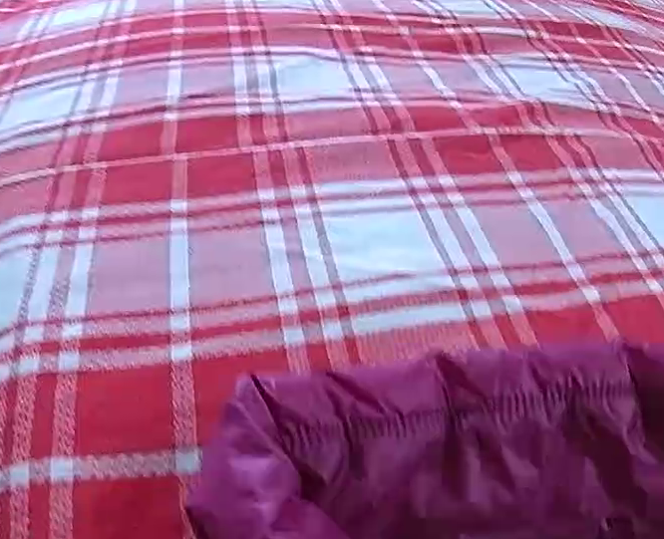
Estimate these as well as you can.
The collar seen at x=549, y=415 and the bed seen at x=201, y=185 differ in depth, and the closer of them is the collar.
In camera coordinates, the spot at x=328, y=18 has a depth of 0.448 m.
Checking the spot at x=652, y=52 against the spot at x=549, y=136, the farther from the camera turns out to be the spot at x=652, y=52.
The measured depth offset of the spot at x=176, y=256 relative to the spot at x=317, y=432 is 0.095 m.
